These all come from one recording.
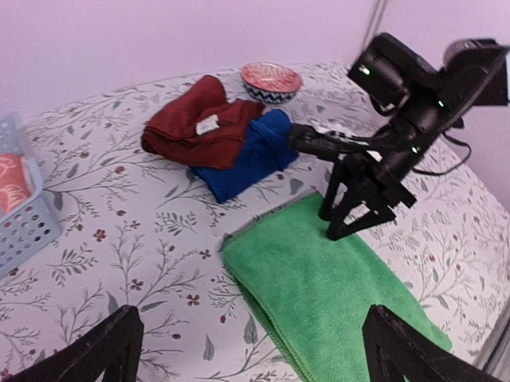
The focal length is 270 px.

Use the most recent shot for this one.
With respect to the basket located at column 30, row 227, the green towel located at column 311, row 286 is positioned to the right in the frame.
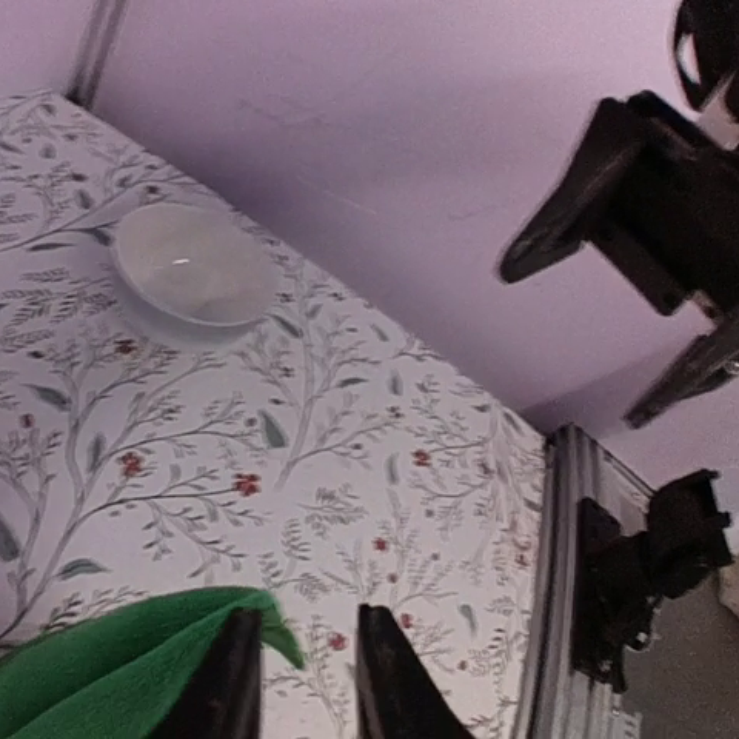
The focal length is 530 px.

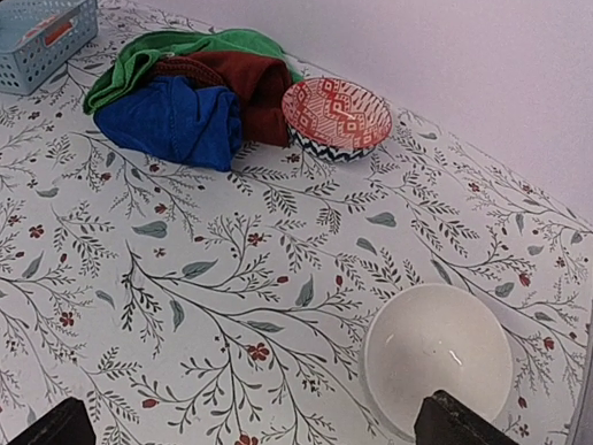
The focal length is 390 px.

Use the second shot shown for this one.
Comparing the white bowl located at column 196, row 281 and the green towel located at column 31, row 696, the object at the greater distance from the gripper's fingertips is the white bowl.
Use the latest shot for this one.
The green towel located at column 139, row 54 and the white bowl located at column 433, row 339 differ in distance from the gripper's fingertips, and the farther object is the green towel.
